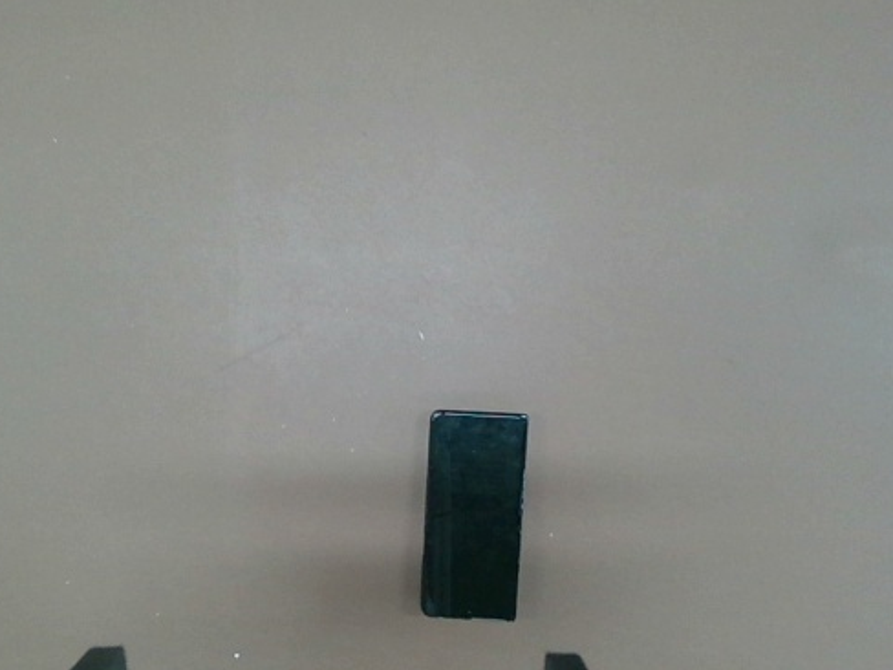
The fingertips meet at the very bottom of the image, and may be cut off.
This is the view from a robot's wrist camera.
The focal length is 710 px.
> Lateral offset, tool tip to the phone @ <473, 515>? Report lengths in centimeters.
right: 7.7
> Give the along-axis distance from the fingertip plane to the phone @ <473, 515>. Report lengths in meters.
0.359
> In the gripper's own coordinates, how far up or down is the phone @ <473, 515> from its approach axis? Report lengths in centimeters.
down: 6.0
